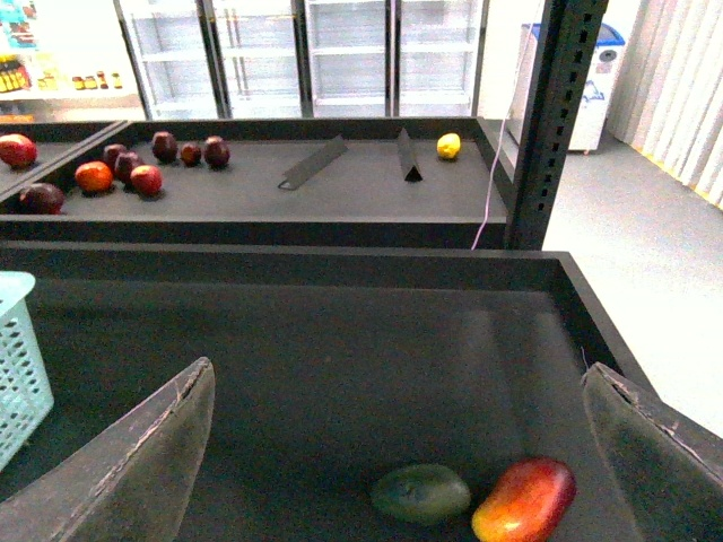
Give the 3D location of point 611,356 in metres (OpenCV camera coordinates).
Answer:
(0.338, 0.108, 0.603)

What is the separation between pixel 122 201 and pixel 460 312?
928 millimetres

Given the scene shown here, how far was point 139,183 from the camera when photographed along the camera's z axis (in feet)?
3.936

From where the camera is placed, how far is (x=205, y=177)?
1299 millimetres

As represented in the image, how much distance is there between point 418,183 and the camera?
4.013 ft

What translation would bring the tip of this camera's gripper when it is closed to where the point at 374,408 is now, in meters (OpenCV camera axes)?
(0.009, 0.154, 0.501)

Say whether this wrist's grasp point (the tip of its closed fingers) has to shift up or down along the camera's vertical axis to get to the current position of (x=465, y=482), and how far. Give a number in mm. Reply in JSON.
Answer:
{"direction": "down", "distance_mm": 210}

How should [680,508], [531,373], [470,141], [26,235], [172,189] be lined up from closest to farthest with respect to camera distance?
[680,508], [531,373], [26,235], [172,189], [470,141]

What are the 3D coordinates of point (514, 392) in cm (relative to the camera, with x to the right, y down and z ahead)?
(21.1, 16.1, 62.0)

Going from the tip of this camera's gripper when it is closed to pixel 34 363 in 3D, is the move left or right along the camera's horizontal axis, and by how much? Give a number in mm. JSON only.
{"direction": "left", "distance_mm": 408}

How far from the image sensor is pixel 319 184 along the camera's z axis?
1236 mm

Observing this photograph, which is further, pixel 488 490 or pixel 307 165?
pixel 307 165

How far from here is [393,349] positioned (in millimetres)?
699

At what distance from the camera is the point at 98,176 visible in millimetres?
1228

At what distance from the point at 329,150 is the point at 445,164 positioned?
36.6 cm

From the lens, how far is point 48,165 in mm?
1242

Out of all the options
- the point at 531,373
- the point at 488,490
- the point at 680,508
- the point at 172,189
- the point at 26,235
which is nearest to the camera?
the point at 680,508

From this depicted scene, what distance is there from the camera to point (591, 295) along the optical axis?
708 millimetres

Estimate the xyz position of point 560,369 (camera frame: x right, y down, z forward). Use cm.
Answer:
(29.0, 13.6, 65.3)

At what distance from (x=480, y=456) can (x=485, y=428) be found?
0.148 feet

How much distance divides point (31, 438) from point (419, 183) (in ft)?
3.244

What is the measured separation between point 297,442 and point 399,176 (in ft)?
2.889

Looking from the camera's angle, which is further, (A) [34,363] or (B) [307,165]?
(B) [307,165]

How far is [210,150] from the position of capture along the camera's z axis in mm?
1338

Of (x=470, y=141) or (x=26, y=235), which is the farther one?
(x=470, y=141)

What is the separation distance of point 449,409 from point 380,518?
177mm

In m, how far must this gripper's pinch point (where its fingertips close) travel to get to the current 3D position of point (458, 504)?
0.426
